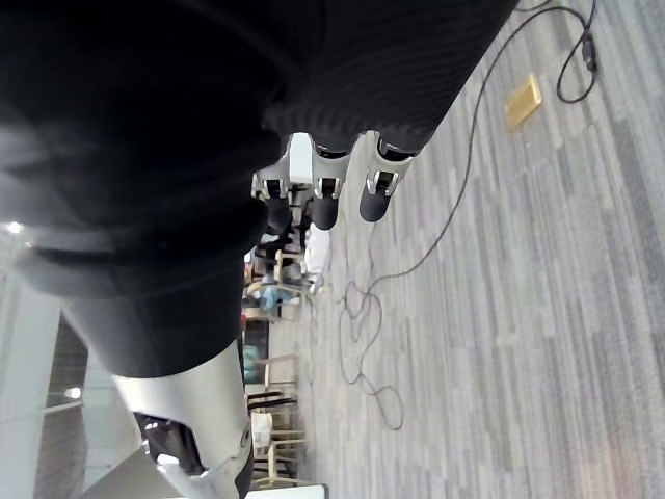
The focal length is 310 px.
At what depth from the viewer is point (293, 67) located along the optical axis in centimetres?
5.7

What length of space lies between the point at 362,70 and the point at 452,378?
114.5cm

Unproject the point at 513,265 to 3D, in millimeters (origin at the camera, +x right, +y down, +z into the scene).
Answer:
(500, 8, 819)

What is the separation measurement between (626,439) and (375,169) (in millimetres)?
731

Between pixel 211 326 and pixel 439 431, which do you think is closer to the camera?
pixel 211 326

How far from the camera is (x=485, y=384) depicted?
892mm

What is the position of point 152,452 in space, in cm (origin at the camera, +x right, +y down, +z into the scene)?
(-3.8, 4.2, 6.9)

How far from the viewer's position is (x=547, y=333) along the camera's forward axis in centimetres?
70.7

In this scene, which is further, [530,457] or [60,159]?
[530,457]

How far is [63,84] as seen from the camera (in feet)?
0.125

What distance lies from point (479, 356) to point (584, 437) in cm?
32.9

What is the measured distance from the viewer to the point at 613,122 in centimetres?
59.0

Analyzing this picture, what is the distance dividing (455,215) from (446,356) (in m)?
0.486

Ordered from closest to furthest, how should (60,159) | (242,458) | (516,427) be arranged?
(60,159)
(242,458)
(516,427)

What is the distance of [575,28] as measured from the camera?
674mm

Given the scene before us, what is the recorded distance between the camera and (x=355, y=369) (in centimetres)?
197.3

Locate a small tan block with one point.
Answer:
[524, 100]

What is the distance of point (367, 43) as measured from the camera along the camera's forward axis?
0.185ft
